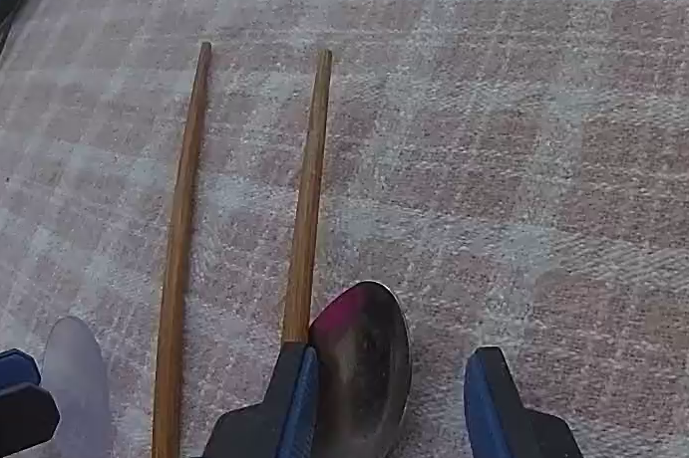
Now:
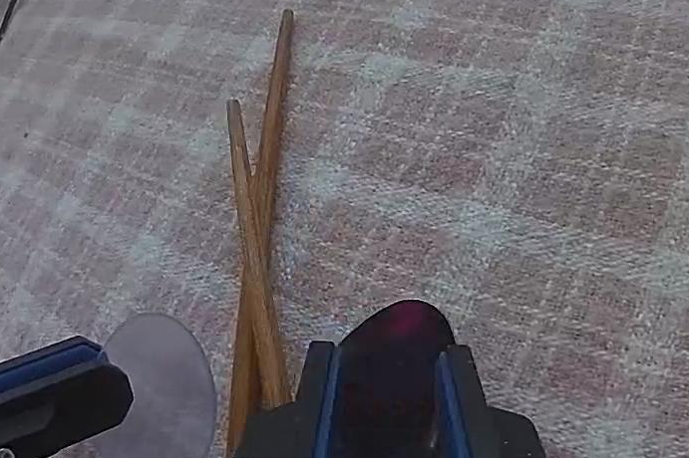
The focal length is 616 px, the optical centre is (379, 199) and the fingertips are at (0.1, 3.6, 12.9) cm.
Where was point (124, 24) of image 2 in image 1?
[82, 71]
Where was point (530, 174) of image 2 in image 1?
[397, 166]
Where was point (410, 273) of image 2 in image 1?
[294, 267]
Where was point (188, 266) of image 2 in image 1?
[128, 279]
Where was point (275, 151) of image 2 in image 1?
[192, 171]
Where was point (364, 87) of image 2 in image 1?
[263, 104]
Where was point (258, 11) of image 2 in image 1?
[185, 47]
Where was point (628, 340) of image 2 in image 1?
[482, 313]
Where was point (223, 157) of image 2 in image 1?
[155, 181]
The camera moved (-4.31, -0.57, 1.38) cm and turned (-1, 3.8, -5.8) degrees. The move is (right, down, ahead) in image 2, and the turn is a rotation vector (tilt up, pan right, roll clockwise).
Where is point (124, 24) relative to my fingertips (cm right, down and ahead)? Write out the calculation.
Match in image 1: (82, 71)
Lens distortion: too large to triangulate
Depth by eye ≈ 24.8 cm
Right of the camera ≈ -11.3 cm
Down from the camera ≈ -7.8 cm
Offset = (right, down, depth) − fingertips = (-11.3, -7.8, 24.8) − (0.1, 3.6, 12.9) = (-11.4, -11.4, 11.9) cm
Between the fingers? no
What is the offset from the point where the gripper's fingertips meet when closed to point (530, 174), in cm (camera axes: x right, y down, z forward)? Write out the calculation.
Match in image 1: (397, 166)
Lens distortion: small
Without the rotation = (397, 166) rotated by (1, -3.8, 5.8) degrees = (360, 155)
Disparity in x = 360 − 530 = -170 px
Pixels from centre = 360 − 379 = -19 px
Depth = (focal length × move right − pixels from centre × move ahead) / disparity = (616 × (-4.31) − (-19) × 1.38) / (-170) = (-2654.96 − (-26.22)) / (-170) = -2628.74 / (-170) = 15.5 cm
Right of the camera = (x − centre x) × depth / focal length = (530 − 379) × 15.5 / 616 = 3.8 cm
Down from the camera = (y − centre y) × depth / focal length = (174 − 199) × 15.5 / 616 = -0.6 cm
Offset = (right, down, depth) − fingertips = (3.8, -0.6, 15.5) − (0.1, 3.6, 12.9) = (3.7, -4.2, 2.6) cm
Between the fingers? no
